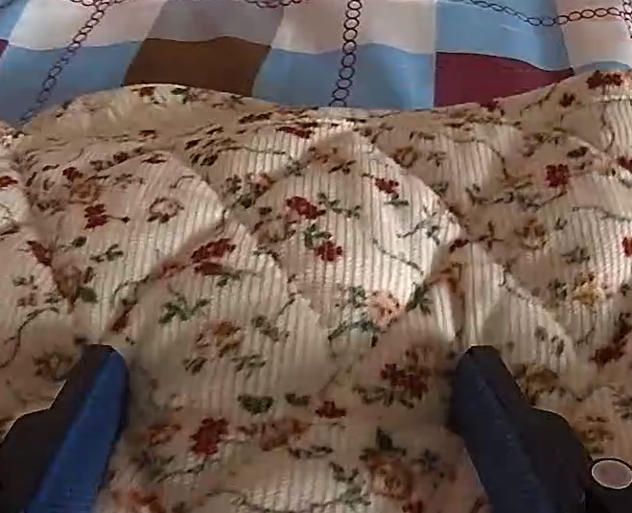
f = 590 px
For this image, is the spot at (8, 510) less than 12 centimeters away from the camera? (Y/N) Y
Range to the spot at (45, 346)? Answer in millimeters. 113 millimeters
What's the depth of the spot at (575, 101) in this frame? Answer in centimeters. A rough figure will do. 14 centimeters
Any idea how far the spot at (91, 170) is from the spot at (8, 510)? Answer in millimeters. 97 millimeters
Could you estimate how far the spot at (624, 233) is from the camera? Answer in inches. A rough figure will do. 5 inches
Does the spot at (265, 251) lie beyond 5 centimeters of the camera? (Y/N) Y
